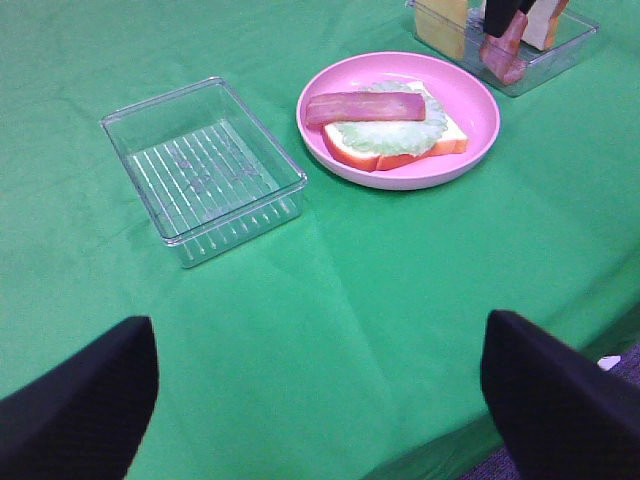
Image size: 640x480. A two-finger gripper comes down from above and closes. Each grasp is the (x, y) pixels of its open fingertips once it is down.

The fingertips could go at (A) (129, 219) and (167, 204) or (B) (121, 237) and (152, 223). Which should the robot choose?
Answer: A

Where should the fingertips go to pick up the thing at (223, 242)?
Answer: [[115, 201], [160, 182]]

